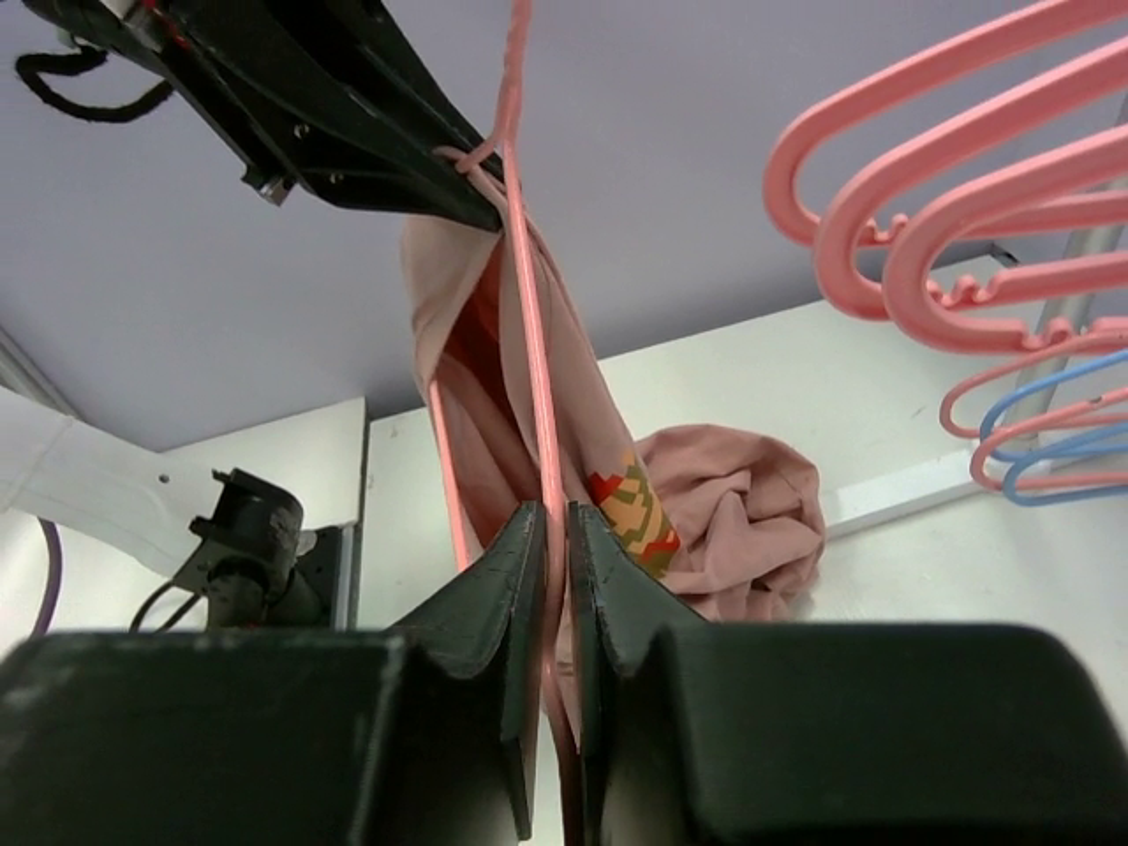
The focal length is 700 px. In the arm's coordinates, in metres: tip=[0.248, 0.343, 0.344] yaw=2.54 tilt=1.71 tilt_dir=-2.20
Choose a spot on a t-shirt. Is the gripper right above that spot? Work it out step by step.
T-shirt: pixel (741, 512)
Going straight down, the gripper lands: below the image
Gap right in the image ≈ 0.077 m
Gap up in the image ≈ 0.231 m
Image right, in the arm's axes = (cos(yaw), sin(yaw)) = (cos(2.54), sin(2.54)) = (-0.824, 0.566)
Image up, in the arm's axes = (-sin(yaw), cos(yaw)) = (-0.566, -0.824)
Move = gap right · image right + gap up · image up = 0.077 · (-0.824, 0.566) + 0.231 · (-0.566, -0.824) = (-0.194, -0.147) m
Target = tip + move = (0.248, 0.343) + (-0.194, -0.147) = (0.054, 0.196) m
Distance to move = √((-0.194)² + (-0.147)²) = 0.243 m
Lined up (within 0.02 m)? 0.243 ≥ 0.02, so no
